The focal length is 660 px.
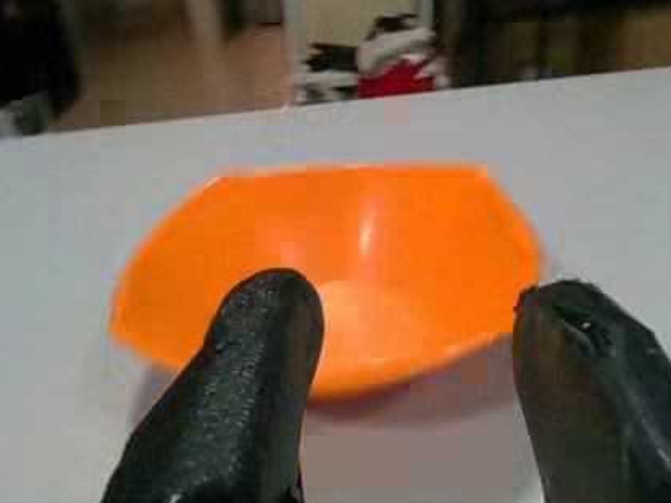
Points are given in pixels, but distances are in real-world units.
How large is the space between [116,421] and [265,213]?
0.133 metres

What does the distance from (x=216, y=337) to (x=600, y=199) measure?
40.5 cm

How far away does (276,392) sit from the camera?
0.223 ft

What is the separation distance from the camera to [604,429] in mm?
68

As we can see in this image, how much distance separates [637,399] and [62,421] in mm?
293

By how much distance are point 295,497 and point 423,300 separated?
0.255m

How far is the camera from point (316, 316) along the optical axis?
9.4 centimetres

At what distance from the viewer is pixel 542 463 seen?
88 mm

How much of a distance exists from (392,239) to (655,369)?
0.290 m

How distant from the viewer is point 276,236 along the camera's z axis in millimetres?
367

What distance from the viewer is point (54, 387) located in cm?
32.7

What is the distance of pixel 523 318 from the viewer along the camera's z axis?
91 mm

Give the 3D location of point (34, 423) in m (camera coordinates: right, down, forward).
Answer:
(-0.138, 0.079, 0.308)

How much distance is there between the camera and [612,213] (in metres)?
0.413

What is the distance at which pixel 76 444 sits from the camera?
29.3cm

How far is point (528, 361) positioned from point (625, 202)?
0.375 metres

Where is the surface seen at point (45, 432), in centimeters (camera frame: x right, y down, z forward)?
(-13.0, 8.2, 30.1)

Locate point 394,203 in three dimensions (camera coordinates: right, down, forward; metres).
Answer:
(0.033, -0.026, 0.363)
